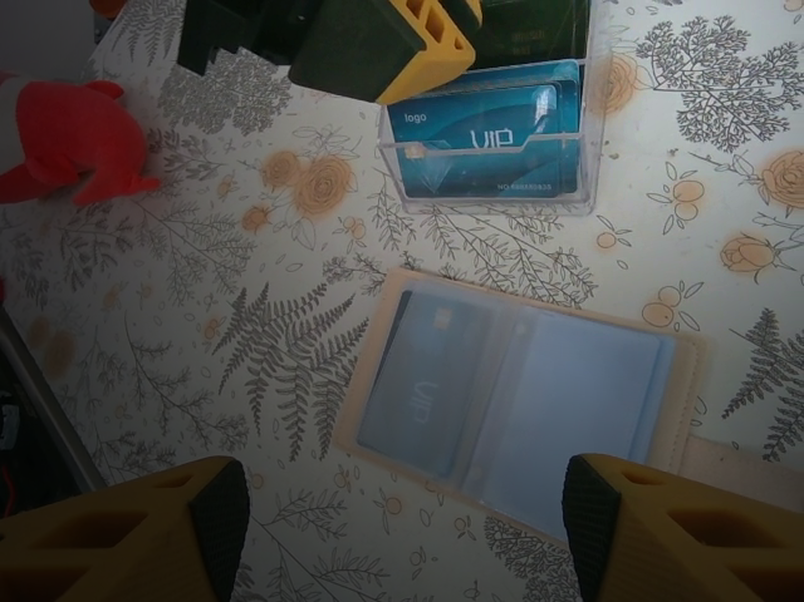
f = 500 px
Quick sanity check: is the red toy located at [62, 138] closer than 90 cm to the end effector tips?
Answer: yes
